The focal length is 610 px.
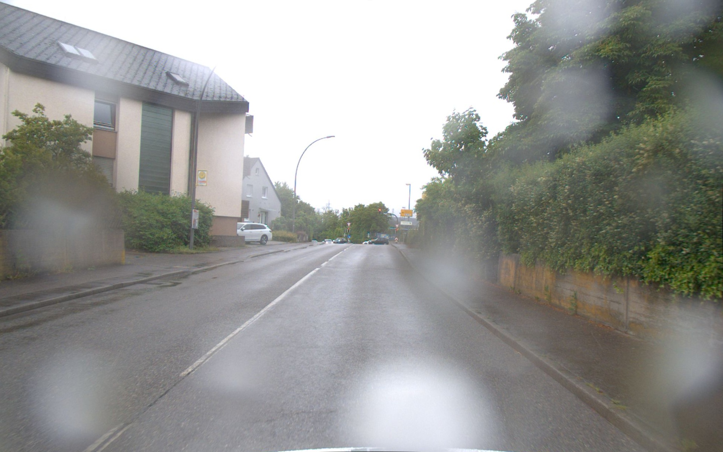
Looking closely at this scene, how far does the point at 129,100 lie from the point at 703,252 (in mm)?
29494

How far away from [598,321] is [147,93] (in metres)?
27.6

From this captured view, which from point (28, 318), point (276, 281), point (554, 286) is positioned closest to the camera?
point (28, 318)

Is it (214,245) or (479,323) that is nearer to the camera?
(479,323)

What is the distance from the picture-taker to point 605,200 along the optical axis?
9283 millimetres

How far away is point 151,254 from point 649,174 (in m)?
22.2

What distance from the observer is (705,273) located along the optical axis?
22.0 ft

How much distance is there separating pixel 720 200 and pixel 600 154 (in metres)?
2.98

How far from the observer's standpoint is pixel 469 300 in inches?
491

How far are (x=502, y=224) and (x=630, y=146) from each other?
7343mm

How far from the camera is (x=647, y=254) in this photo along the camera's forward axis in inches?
321

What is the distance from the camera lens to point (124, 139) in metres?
30.7

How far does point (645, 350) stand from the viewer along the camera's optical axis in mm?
7315

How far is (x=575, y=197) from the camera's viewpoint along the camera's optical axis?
33.7 feet

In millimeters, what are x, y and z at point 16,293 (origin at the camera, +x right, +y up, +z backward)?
(-6553, -1276, -11353)

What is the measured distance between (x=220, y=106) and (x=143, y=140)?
604 cm

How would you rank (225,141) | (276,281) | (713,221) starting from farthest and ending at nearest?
1. (225,141)
2. (276,281)
3. (713,221)

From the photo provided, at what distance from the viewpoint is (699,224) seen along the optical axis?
6.73 metres

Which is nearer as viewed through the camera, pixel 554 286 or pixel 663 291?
pixel 663 291

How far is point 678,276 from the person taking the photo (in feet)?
24.4

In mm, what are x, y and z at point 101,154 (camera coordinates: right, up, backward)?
(-13054, 3169, -29874)

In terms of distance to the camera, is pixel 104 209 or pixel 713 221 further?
pixel 104 209

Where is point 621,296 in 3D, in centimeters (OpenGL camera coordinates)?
(376, -105, -901)
